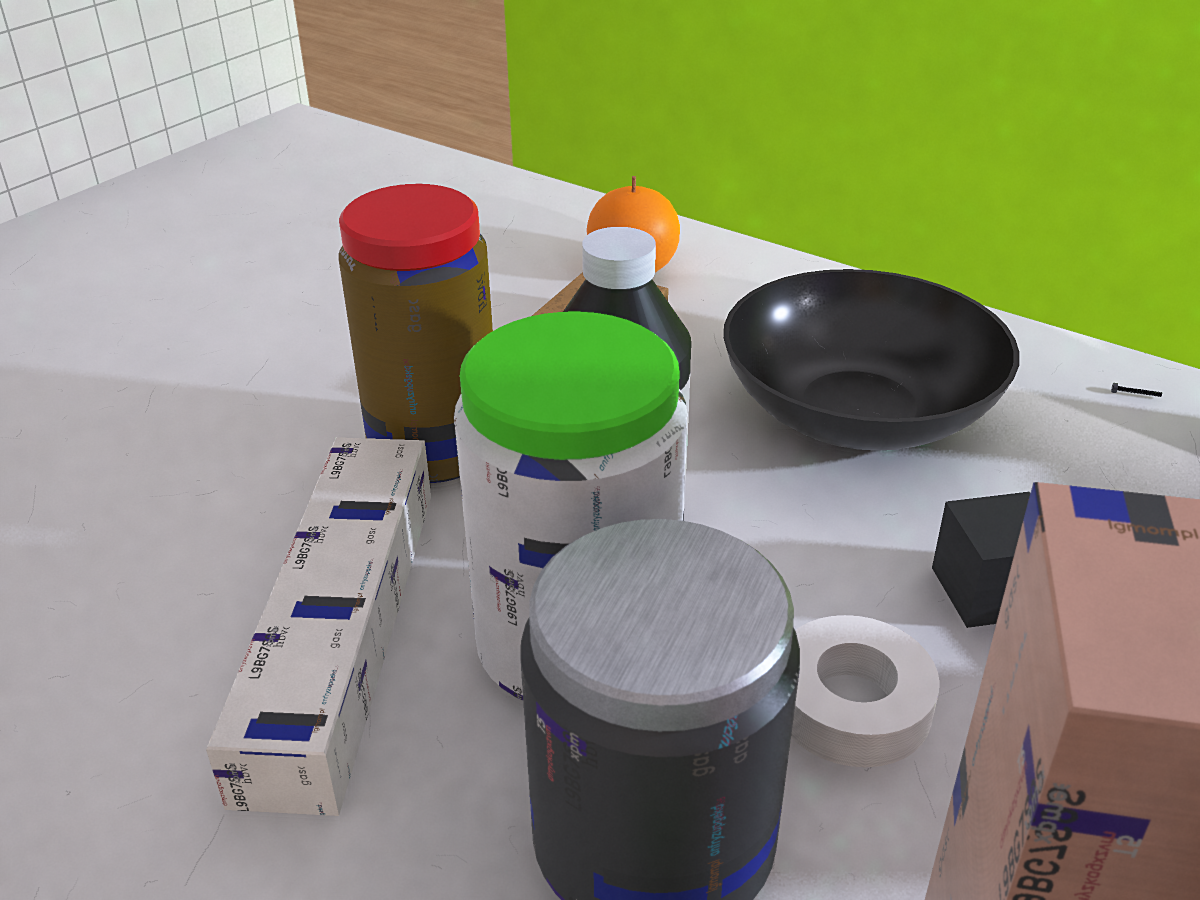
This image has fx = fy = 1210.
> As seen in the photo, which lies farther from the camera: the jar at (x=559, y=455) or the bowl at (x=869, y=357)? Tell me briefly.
The more distant is the bowl.
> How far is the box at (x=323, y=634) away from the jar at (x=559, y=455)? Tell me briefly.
It comes to 13.6 centimeters.
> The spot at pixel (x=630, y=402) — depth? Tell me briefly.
41.8 centimeters, roughly.
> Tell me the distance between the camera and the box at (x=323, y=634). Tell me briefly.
Depth: 47.8 centimeters.
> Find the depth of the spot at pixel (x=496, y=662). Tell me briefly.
Around 48.8 centimeters.
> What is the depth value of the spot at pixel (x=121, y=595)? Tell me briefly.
Roughly 55.0 centimeters from the viewpoint.
